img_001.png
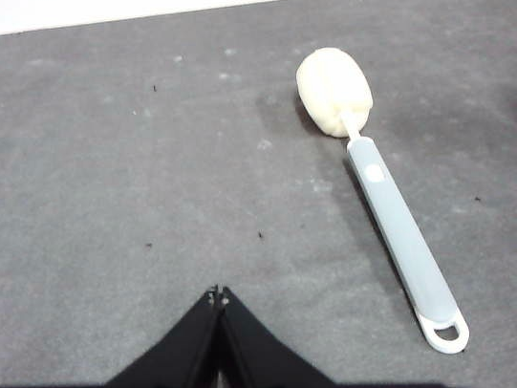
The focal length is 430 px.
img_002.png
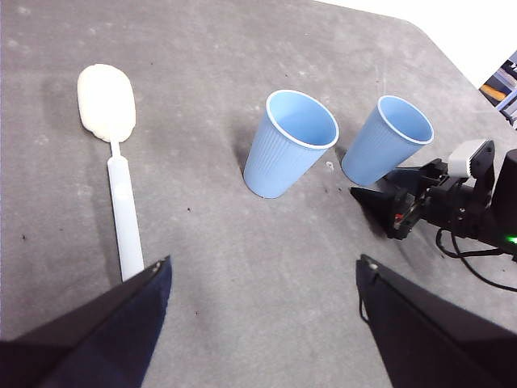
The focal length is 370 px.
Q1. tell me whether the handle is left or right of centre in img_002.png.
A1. Left.

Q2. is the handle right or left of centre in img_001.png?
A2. Right.

